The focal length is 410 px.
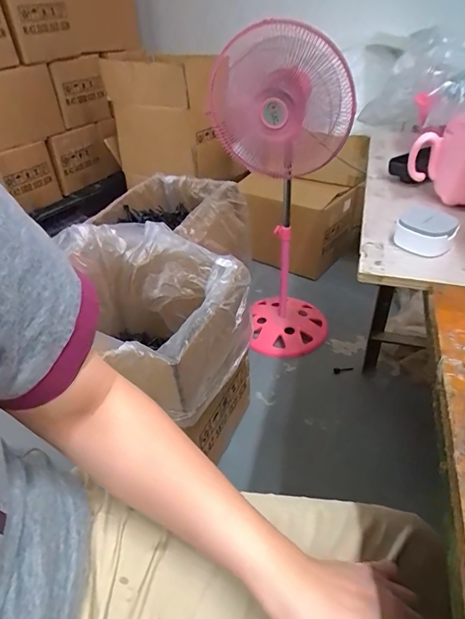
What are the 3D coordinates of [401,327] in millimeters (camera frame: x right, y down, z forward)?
(499, 52, 1201)

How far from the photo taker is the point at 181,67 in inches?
63.62

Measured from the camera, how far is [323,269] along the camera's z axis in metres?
1.64

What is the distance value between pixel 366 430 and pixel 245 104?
34.25 inches

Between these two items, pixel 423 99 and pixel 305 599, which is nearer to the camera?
pixel 305 599

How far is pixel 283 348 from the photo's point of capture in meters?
1.32

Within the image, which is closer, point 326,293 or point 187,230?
point 187,230

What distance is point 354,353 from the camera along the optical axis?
1283 mm

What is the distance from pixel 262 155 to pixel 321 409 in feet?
2.34

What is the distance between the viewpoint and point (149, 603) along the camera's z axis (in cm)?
29.3

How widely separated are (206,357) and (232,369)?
0.12 meters

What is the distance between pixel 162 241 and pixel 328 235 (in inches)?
32.29

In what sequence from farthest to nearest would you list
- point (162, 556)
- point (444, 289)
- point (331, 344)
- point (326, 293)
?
point (326, 293)
point (331, 344)
point (444, 289)
point (162, 556)

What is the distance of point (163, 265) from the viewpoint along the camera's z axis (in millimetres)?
925

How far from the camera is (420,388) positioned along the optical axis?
1.11 m

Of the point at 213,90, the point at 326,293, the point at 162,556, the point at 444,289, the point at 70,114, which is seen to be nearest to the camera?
the point at 162,556

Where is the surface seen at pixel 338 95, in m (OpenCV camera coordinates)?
(0.232, -0.469, 0.887)

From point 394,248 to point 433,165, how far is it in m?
0.16

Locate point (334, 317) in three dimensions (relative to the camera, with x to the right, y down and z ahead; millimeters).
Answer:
(423, 35, 1676)

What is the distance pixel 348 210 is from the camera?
149.4 cm

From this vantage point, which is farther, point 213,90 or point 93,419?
point 213,90

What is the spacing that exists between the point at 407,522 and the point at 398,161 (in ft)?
1.40

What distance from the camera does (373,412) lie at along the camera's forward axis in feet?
3.58
